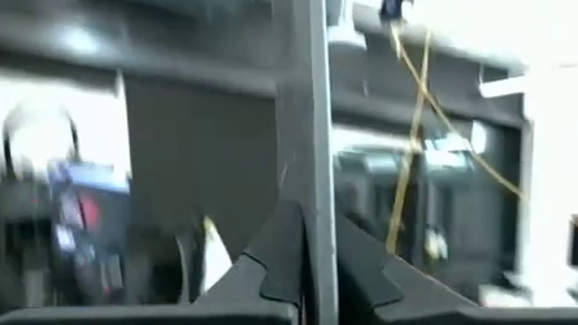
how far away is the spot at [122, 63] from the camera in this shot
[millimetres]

Roughly 2938 millimetres.

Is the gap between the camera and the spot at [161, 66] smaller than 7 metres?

Yep

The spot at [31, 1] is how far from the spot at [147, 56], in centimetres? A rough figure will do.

About 81 centimetres apart.

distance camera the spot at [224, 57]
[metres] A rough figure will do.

3.30 metres or so.

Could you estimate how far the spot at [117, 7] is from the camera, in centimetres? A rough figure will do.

Roughly 289 centimetres from the viewpoint.

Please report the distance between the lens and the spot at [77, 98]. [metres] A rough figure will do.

Close to 2.88 metres.

